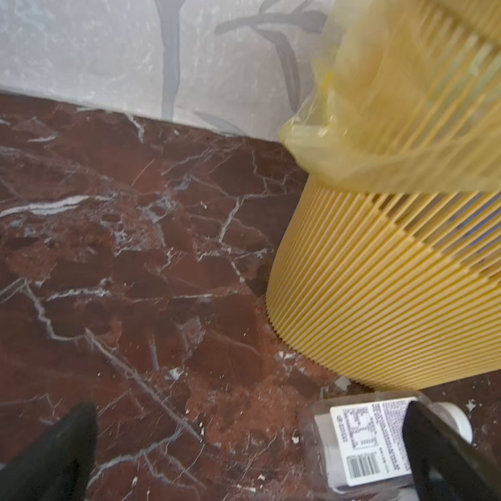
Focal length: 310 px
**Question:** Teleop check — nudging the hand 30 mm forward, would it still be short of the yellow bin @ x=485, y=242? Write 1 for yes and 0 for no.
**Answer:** 1

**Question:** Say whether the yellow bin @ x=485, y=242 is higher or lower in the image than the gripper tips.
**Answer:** higher

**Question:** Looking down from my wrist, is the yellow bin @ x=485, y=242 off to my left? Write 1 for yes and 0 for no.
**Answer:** 0

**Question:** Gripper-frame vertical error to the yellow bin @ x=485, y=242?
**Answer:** 21 mm up

